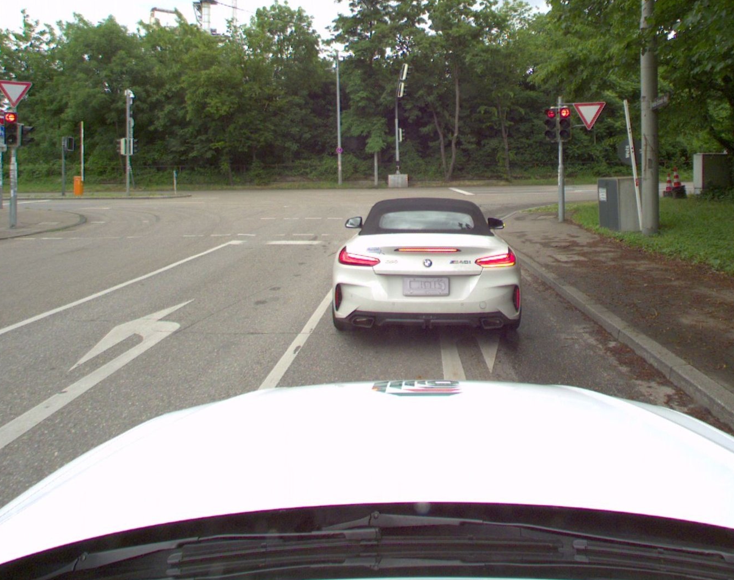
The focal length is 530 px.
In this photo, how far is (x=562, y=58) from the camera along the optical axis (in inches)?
593

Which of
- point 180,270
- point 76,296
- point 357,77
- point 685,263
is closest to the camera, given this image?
point 76,296

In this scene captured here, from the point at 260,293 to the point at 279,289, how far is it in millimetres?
277

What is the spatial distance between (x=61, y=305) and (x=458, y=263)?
488cm

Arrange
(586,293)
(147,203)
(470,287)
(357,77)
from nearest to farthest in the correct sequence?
(470,287) < (586,293) < (147,203) < (357,77)

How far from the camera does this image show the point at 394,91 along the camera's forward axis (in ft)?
129

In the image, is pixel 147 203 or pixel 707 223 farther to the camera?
pixel 147 203

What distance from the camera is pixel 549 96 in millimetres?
39459

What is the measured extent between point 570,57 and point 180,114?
103 feet

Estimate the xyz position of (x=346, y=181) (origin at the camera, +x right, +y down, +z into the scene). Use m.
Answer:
(-1.52, -8.11, 40.16)

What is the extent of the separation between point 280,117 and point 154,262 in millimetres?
36488

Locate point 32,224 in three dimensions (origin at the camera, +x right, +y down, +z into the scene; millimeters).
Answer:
(-10180, -2088, 17156)

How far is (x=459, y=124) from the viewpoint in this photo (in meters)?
38.4

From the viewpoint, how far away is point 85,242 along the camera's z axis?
13.1m

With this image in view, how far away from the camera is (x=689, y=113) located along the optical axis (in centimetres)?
1340

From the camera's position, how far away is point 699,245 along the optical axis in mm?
9082

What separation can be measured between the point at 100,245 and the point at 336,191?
2382 cm

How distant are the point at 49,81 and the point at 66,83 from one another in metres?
5.85

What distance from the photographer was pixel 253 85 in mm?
36039

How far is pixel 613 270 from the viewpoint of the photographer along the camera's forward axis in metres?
7.79

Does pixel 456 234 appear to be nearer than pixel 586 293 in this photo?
Yes

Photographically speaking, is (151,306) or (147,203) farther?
(147,203)

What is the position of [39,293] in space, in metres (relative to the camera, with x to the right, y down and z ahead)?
(-4.29, -0.01, 7.57)
